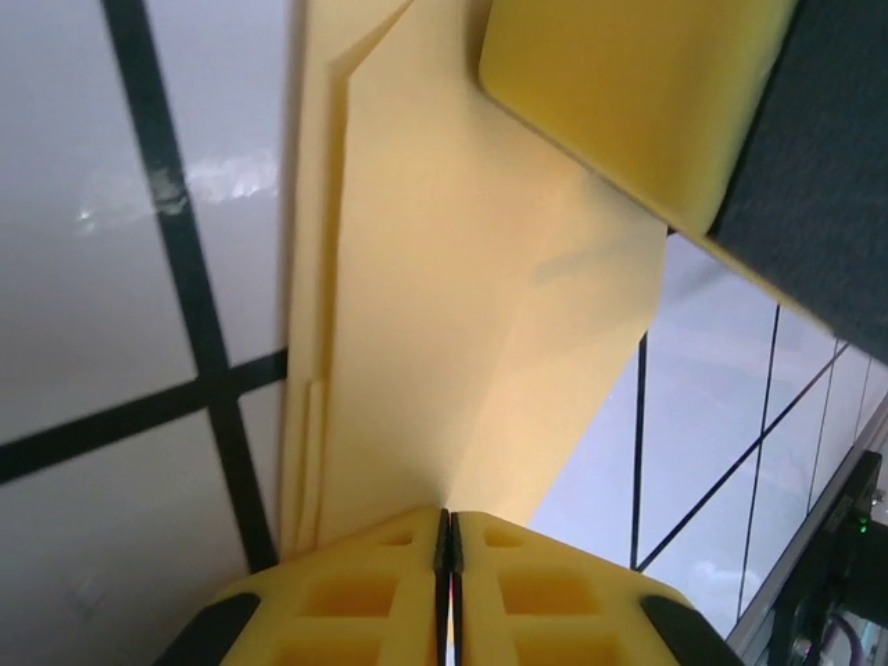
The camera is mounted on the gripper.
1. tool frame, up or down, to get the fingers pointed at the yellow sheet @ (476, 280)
It's up in the gripper's frame.
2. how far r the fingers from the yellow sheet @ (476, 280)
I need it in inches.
Something like 1.7 inches.
